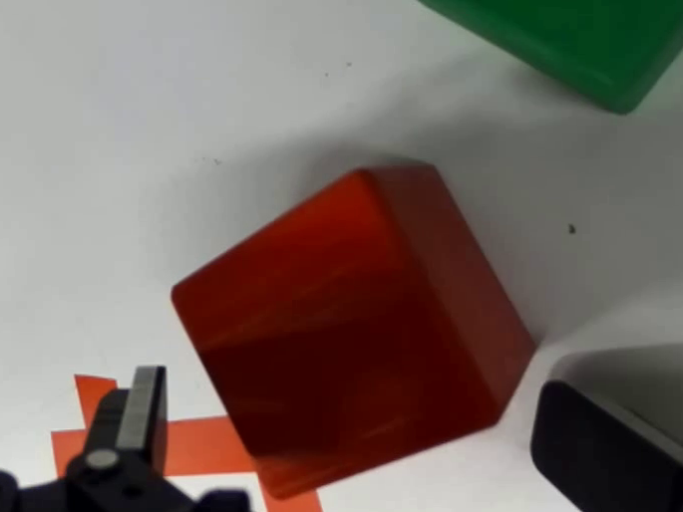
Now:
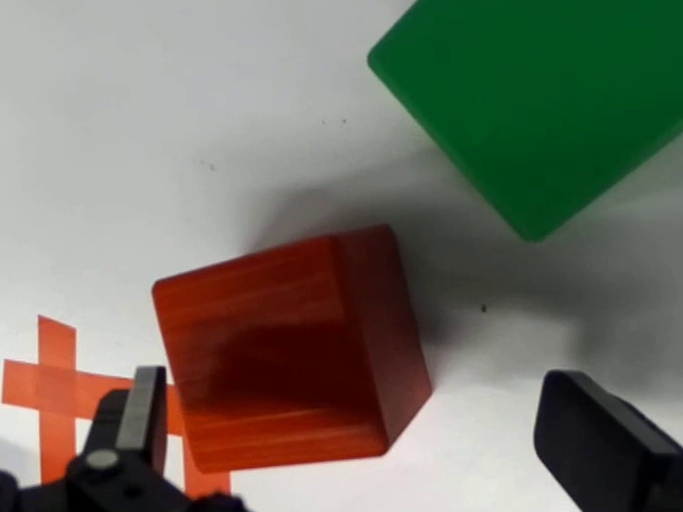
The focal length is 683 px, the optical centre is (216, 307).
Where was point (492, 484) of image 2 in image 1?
hidden
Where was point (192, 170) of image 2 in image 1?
[198, 171]
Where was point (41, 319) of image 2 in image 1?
[78, 378]
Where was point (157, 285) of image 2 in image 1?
[175, 290]
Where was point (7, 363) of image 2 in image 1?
[54, 435]
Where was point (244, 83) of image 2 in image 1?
[230, 59]
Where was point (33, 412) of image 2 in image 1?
hidden
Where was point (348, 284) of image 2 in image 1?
[395, 219]
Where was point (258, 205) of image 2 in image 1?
[277, 187]
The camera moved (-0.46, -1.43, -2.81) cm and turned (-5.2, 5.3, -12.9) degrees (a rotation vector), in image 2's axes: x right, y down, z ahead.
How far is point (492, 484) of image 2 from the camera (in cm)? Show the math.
In image 1: hidden, so can't triangulate
Estimated depth ~ 18.4 cm
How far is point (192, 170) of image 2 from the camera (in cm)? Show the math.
In image 1: (198, 171)
Lens distortion: small
Without the rotation = (198, 171) rotated by (5.2, -5.3, 12.9) degrees = (173, 97)
Shift in y = 97 - 170 = -73 px
Pixels from centre = 97 - 307 = -210 px
Depth = (focal length * move down - pixels from centre * move ahead) / shift = (683 * (-1.43) - (-210) * (-2.81)) / (-73) = (-976.69 - 590.1) / (-73) = -1566.79 / (-73) = 21.5 cm
